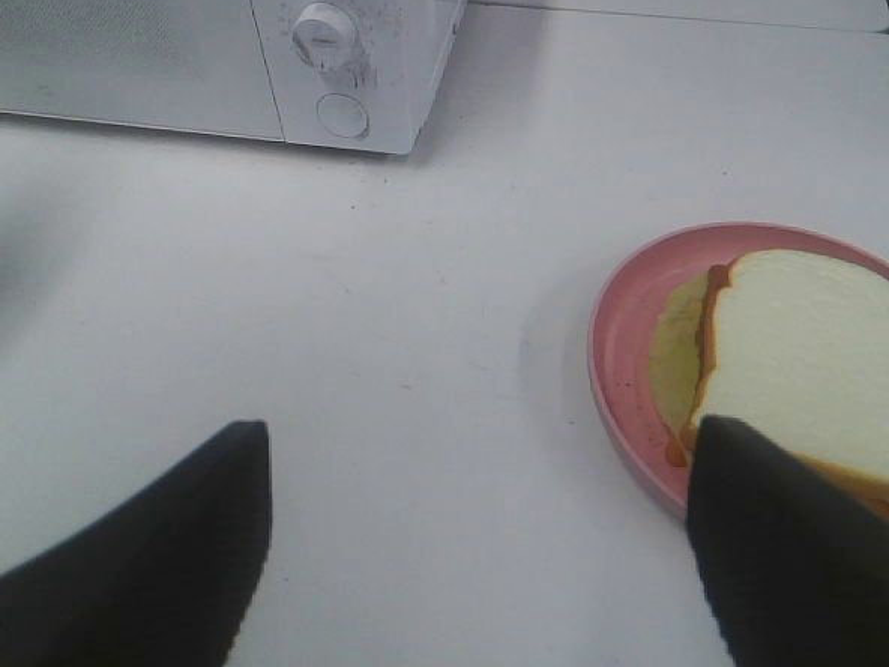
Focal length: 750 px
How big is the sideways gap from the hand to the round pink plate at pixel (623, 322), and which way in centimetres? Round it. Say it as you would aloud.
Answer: right: nine centimetres
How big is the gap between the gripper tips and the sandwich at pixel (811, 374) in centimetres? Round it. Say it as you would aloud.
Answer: twenty-nine centimetres
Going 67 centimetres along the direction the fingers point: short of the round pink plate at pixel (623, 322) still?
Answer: no
